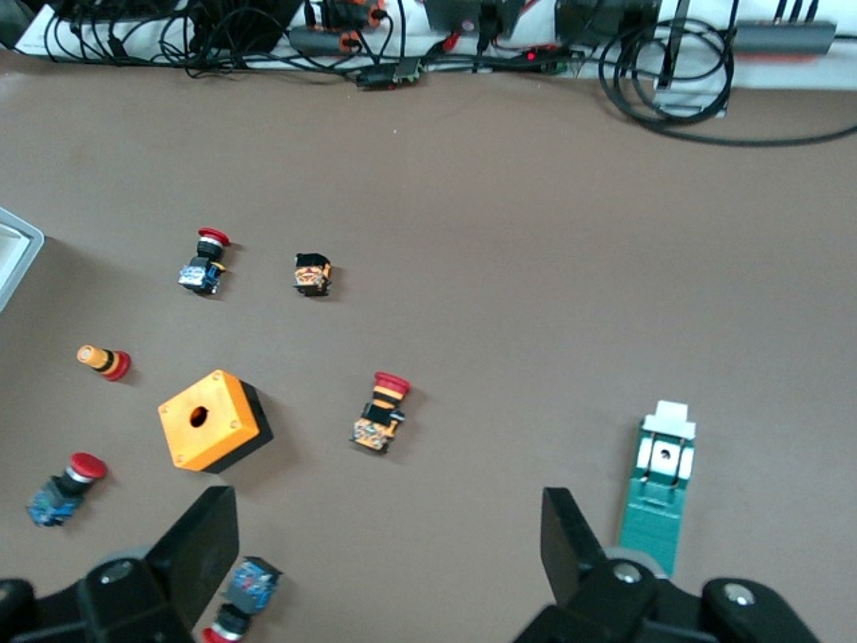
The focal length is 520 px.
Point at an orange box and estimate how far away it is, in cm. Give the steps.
Location: (209, 418)
Opposite edges: (189, 387), (234, 460)
Size in pixels = √((234 − 189)² + (460 − 387)²) = 86 px
True size ≈ 8.8 cm
Depth = focal length × true size ÷ size in pixels = 520 × 8.8 ÷ 86 = 53.2 cm
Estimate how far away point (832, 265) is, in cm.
48.4
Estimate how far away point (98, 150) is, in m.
0.82
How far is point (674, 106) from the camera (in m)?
0.58
